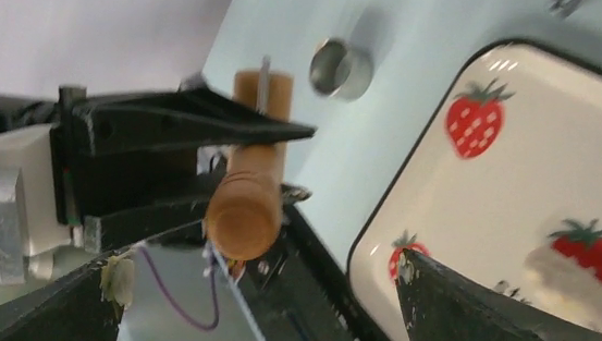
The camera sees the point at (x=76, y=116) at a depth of 21 centimeters.
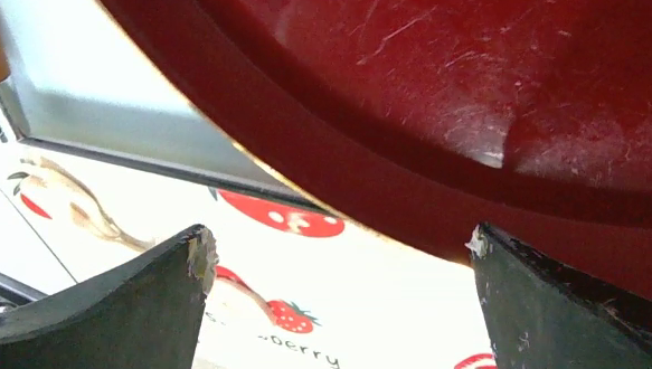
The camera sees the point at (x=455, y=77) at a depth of 14 centimeters.
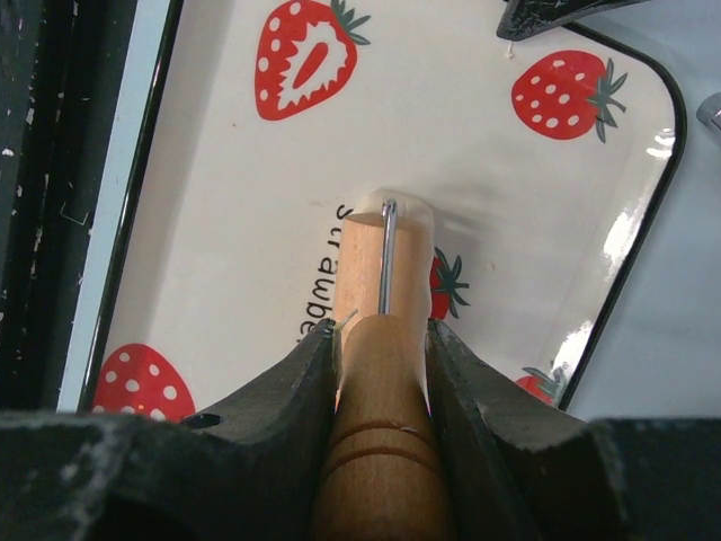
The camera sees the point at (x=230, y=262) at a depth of 26 centimeters.
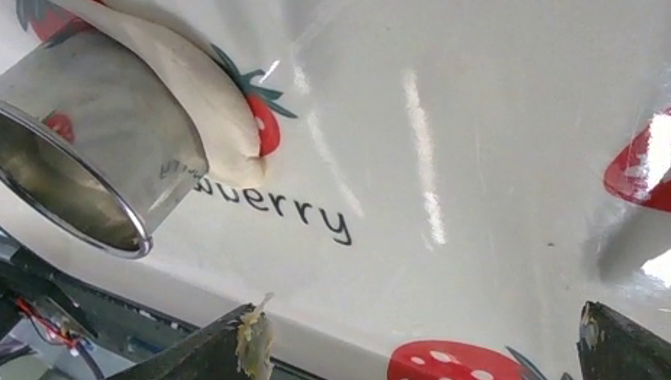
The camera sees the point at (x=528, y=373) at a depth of 19 centimeters.
